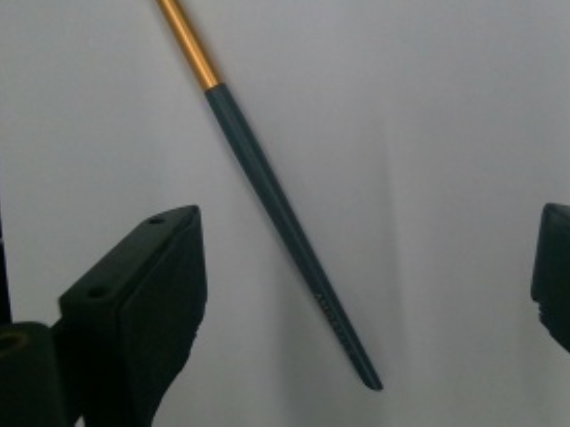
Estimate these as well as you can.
| 3D distance between the point at (x=382, y=69) and the point at (x=255, y=396) | 5 inches. |
| sensor-to-point at (x=498, y=349) distance | 6 inches. |
| the point at (x=550, y=357) observed depth | 6 inches. |
| the brush at (x=280, y=202) depth value | 6 inches. |
| straight-line distance the point at (x=550, y=357) to the brush at (x=280, y=202) | 4 inches. |
